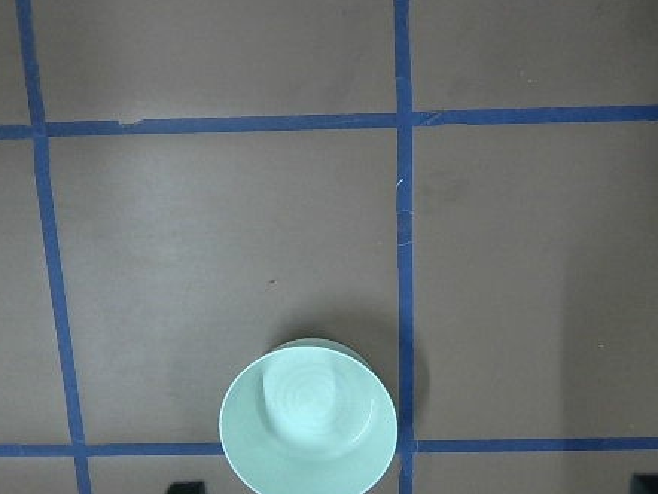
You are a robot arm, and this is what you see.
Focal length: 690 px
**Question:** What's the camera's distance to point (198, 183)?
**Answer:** 47 cm.

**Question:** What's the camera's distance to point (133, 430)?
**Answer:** 51 cm.

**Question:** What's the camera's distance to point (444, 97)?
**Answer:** 44 cm.

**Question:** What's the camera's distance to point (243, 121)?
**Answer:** 45 cm.

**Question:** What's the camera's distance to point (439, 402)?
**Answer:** 49 cm.

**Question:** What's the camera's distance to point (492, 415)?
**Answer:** 49 cm.

